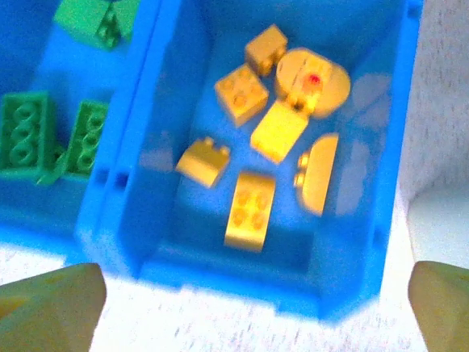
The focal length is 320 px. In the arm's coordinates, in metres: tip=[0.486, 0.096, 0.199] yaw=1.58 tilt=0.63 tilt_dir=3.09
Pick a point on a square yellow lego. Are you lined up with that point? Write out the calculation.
Square yellow lego: at (279, 129)
Where the gripper would land if lowered straight down: (246, 239)
Error right in the image: about 0.027 m
Error up in the image: about 0.086 m
Image right, in the arm's axes = (cos(yaw), sin(yaw)) = (cos(1.58), sin(1.58)) = (-0.009, 1.000)
Image up, in the arm's axes = (-sin(yaw), cos(yaw)) = (-1.000, -0.009)
Move = error right * image right + error up * image up = 0.027 * (-0.009, 1.000) + 0.086 * (-1.000, -0.009) = (-0.086, 0.026) m
Target = tip + move = (0.486, 0.096) + (-0.086, 0.026) = (0.400, 0.122) m
Length of the move = sqrt((-0.086)^2 + 0.026^2) = 0.090 m
Lined up (within 0.02 m)? 0.090 >= 0.02, so no
